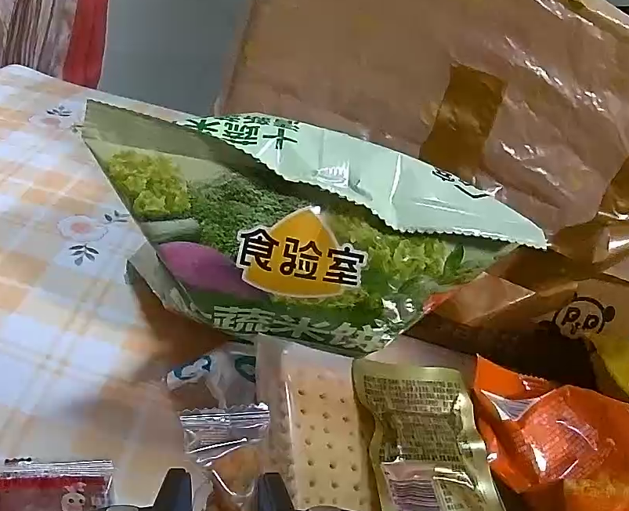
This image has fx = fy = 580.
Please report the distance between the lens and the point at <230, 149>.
Somewhere near 18 cm.
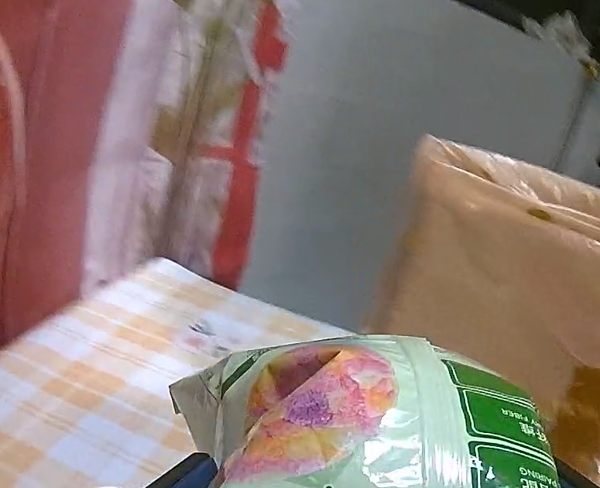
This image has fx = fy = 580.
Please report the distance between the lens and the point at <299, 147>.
Somewhere near 123 cm.
